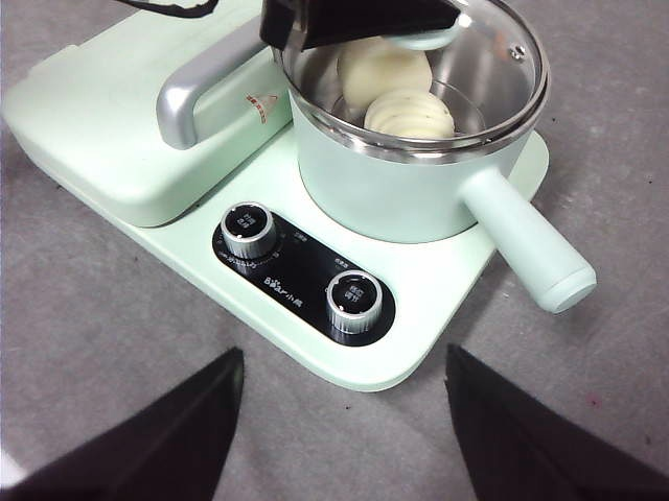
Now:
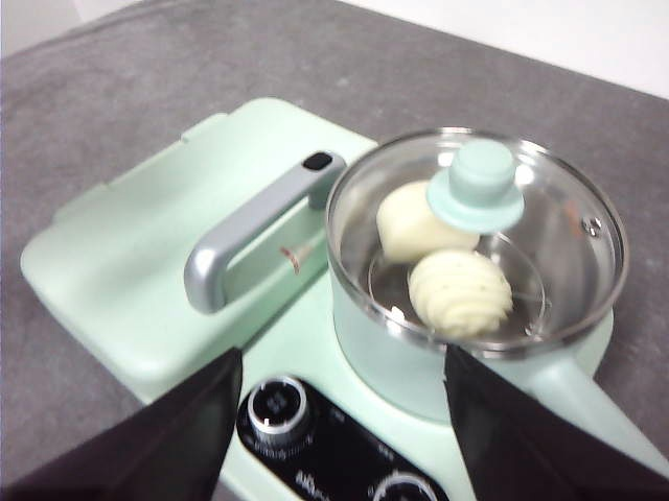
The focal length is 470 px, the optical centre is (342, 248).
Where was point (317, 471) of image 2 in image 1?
[283, 278]
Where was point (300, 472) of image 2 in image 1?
[268, 278]
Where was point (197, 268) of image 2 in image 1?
[167, 104]
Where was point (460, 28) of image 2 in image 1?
out of view
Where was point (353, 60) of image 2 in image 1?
out of view
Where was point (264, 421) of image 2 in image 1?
[237, 236]
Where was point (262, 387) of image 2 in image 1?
[233, 209]
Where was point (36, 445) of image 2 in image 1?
[30, 279]
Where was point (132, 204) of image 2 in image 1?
[104, 58]
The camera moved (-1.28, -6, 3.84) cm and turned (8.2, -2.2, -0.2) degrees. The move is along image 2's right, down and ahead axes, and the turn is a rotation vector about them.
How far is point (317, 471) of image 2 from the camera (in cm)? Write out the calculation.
In image 1: (283, 278)
Lens distortion: small
Corrected for the turn = (283, 278) rotated by (-8.2, 2.2, 0.2) degrees = (300, 346)
Parallax in y = 346 - 471 = -125 px
Pixels from centre = 346 - 248 = 98 px
Depth = (focal length * move down - pixels from centre * move ahead) / parallax = (470 * (-6) - 98 * 3.84) / (-125) = (-2820 - 376.32) / (-125) = -3196.32 / (-125) = 25.6 cm
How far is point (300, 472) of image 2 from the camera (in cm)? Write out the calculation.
In image 1: (268, 278)
Lens distortion: small
Corrected for the turn = (268, 278) rotated by (-8.2, 2.2, 0.2) degrees = (285, 346)
Parallax in y = 346 - 472 = -126 px
Pixels from centre = 346 - 248 = 98 px
Depth = (focal length * move down - pixels from centre * move ahead) / parallax = (470 * (-6) - 98 * 3.84) / (-126) = (-2820 - 376.32) / (-126) = -3196.32 / (-126) = 25.4 cm
